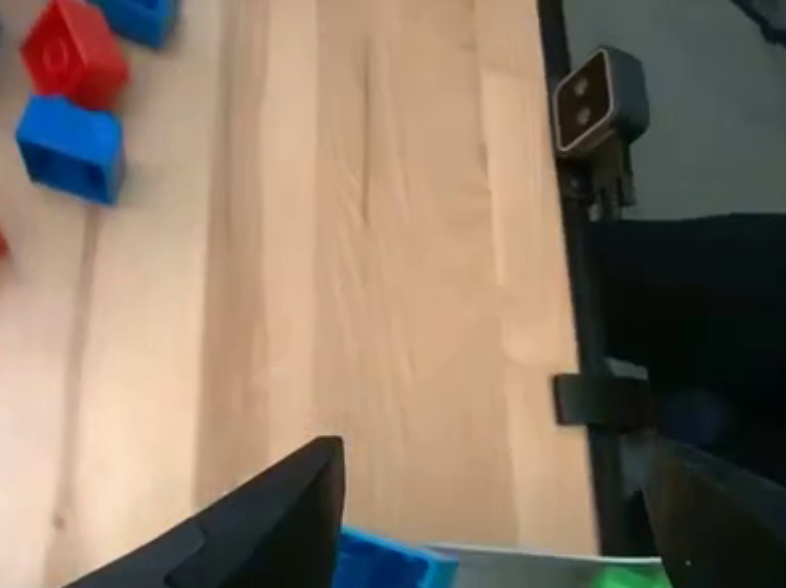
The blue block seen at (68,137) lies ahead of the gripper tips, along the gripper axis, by 0.144 m.
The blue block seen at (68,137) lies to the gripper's left.
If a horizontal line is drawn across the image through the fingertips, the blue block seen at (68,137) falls above it.
